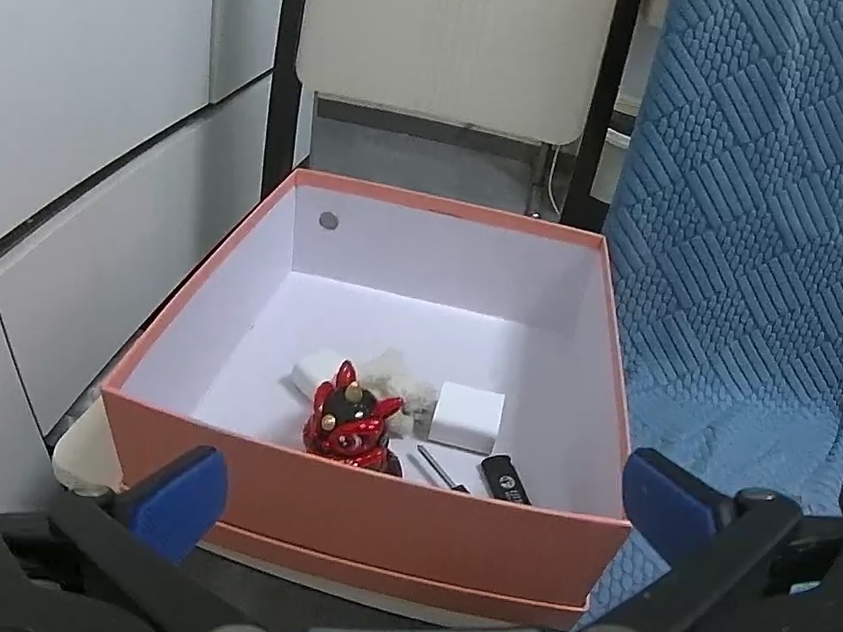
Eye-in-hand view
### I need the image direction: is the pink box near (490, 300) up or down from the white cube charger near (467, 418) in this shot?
up

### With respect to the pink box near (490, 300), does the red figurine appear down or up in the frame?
down

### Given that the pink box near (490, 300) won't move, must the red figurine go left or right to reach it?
right

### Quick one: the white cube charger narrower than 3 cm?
no

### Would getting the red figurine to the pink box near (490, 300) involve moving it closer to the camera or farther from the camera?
farther

